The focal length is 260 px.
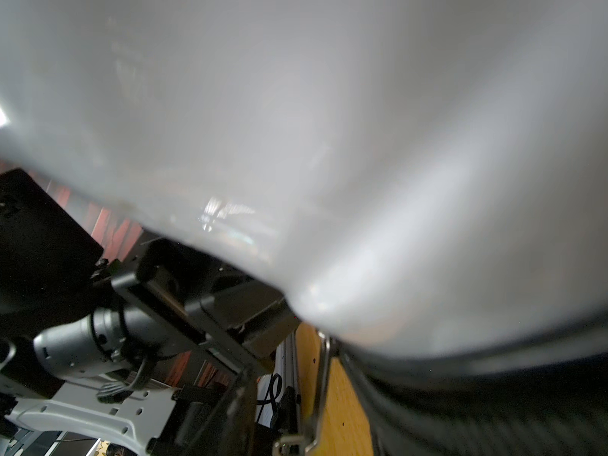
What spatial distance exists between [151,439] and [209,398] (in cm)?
6.3

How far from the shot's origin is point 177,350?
0.12 meters

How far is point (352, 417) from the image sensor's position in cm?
24.1

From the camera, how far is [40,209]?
0.12m

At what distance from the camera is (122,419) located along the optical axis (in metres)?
0.27

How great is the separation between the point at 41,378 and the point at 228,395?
16.8 cm

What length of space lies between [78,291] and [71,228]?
0.104 feet

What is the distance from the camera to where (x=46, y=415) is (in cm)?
26.4

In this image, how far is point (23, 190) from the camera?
0.12m

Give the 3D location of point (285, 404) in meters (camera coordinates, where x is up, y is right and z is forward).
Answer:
(-0.233, -0.026, 0.364)

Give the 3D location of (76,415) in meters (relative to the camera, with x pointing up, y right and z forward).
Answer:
(-0.184, -0.241, 0.267)

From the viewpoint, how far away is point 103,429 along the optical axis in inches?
10.41

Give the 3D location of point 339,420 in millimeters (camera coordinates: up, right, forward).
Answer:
(-180, 35, 257)

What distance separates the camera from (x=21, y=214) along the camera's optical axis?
0.12m

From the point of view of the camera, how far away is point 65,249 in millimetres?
132
